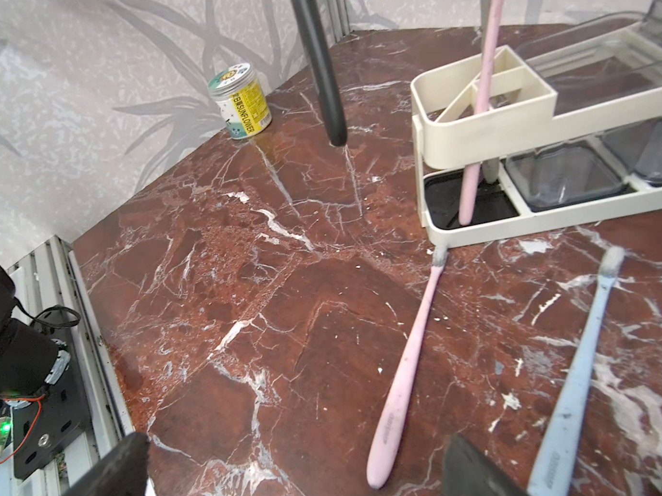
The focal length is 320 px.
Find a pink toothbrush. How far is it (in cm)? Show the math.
Location: (388, 434)
Endpoints: (372, 487), (445, 246)
Span in the image = sqrt((445 - 372)^2 + (487 - 246)^2) = 252 px
Real span: about 18.1 cm
Depth = focal length * real span / span in the image = 320 * 18.1 / 252 = 23.0 cm
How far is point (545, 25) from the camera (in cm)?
46.0
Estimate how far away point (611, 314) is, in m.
0.216
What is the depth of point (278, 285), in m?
0.332
